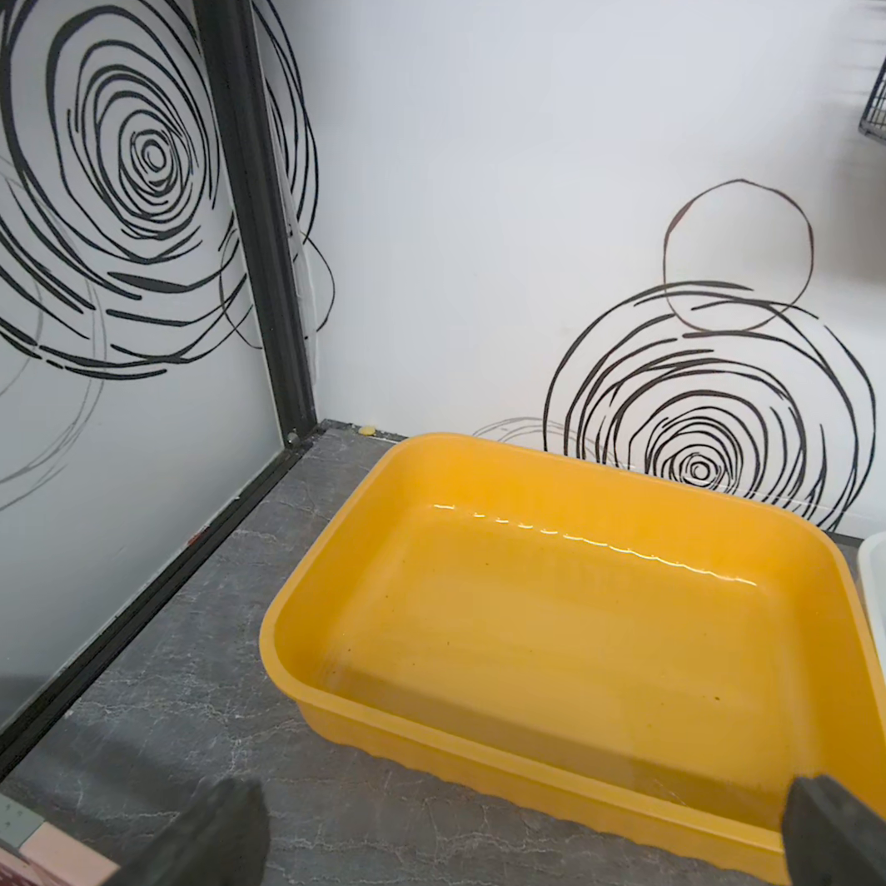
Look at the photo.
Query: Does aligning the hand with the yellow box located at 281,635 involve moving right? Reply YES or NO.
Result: NO.
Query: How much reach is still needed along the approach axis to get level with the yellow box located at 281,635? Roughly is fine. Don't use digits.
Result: Eighteen centimetres.
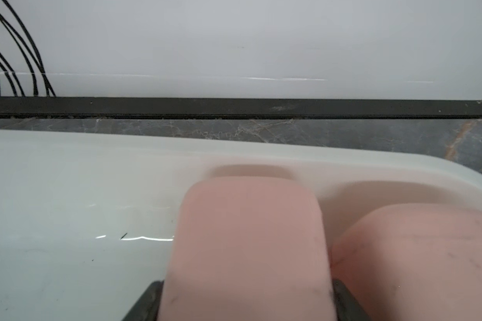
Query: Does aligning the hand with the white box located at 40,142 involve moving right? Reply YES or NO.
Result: NO.
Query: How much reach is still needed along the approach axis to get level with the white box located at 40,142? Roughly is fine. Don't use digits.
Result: Four centimetres.
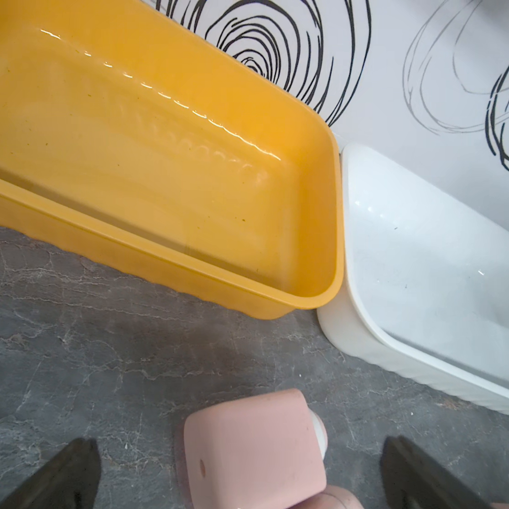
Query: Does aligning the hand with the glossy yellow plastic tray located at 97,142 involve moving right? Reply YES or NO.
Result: NO.
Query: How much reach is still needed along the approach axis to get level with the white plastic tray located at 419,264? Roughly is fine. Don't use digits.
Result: Thirty-three centimetres.
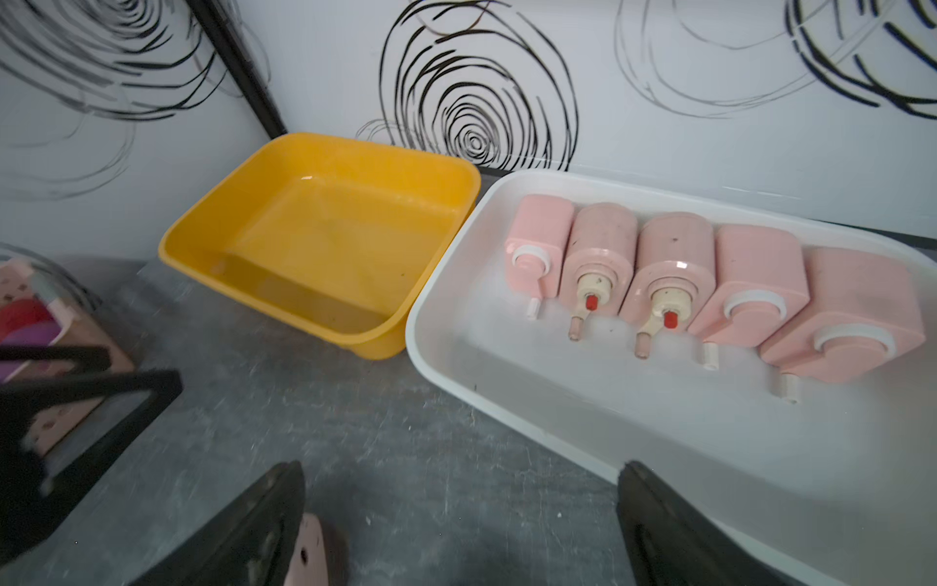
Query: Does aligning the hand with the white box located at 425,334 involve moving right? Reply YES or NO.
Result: NO.
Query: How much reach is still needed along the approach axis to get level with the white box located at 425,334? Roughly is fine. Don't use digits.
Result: Eighteen centimetres.
